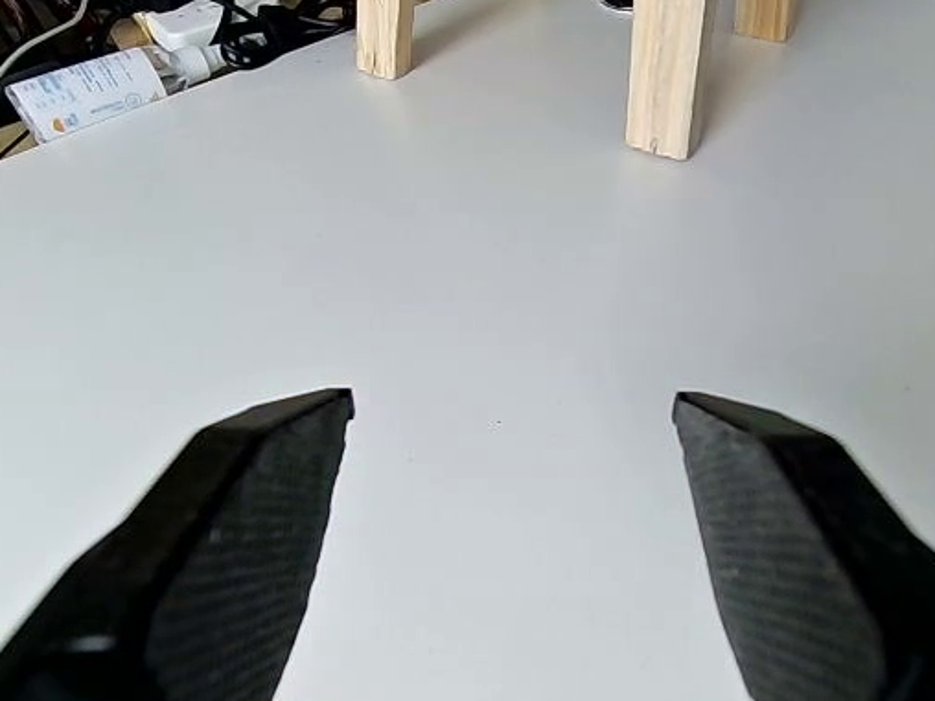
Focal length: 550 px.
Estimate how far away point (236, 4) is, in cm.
45.0
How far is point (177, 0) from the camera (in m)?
0.450
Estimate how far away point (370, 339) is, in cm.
25.5
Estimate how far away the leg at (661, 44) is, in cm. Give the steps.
Physical size ≈ 4.0 cm
Edge pixels: (633, 43), (706, 47)
Apparent size = √((706 - 633)² + (47 - 43)²) = 73 px
Depth = focal length × physical size / apparent size = 550 × 4.0 / 73 = 30.1 cm
